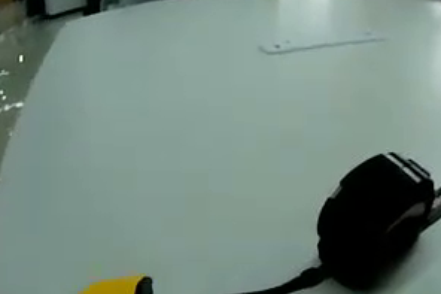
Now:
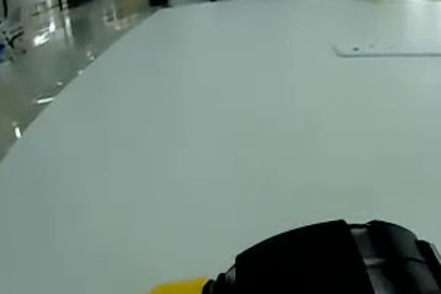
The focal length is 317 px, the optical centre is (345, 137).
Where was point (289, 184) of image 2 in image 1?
[288, 157]
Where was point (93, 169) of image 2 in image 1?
[113, 185]
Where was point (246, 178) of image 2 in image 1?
[255, 160]
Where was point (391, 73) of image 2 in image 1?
[313, 64]
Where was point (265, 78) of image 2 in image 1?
[218, 81]
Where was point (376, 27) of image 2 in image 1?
[282, 21]
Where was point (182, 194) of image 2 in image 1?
[214, 182]
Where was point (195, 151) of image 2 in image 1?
[202, 149]
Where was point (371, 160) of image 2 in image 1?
[332, 132]
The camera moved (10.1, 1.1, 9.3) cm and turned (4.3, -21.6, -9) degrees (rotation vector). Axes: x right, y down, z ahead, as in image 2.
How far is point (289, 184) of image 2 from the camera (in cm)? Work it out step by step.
Match in image 1: (288, 157)
Lens distortion: small
Without the rotation = (288, 157) rotated by (-4.3, 21.6, 9) degrees = (404, 182)
Shift in x = 404 - 289 = 115 px
Pixels from centre = 404 - 345 = 59 px
Depth = (focal length * move right - pixels from centre * move ahead) / shift = (317 * 10.1 - 59 * 9.3) / 115 = (3201.7 - 548.7) / 115 = 2653 / 115 = 23.1 cm
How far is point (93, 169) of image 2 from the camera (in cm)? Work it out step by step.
Match in image 1: (113, 185)
Lens distortion: too large to triangulate
Depth ~ 21.8 cm
